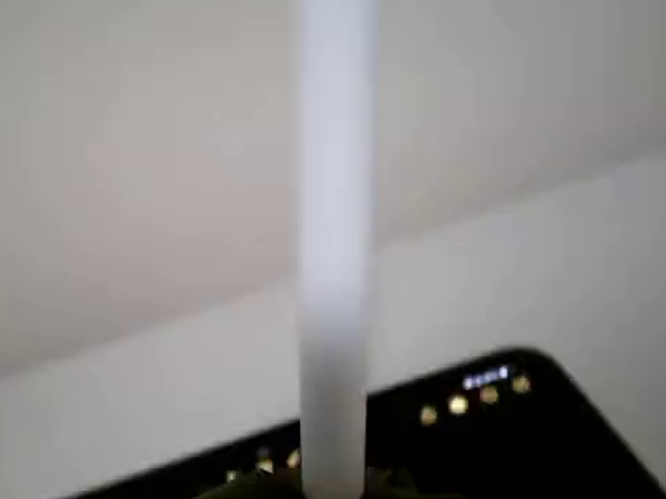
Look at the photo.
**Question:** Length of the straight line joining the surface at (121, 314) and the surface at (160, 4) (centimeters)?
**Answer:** around 16.2 centimetres

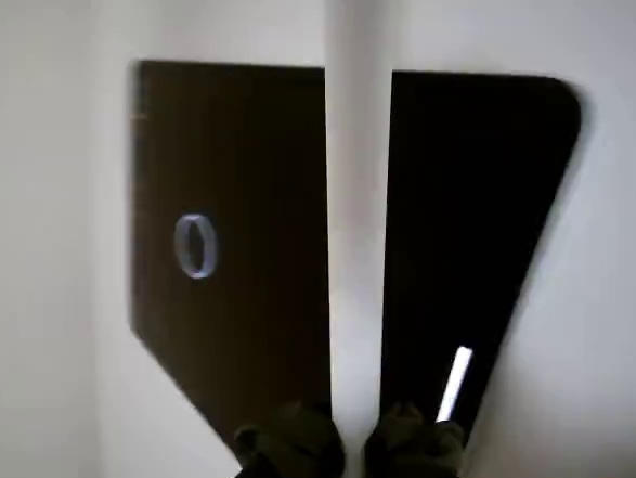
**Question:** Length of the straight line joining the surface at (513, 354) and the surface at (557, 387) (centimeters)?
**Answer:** around 1.1 centimetres

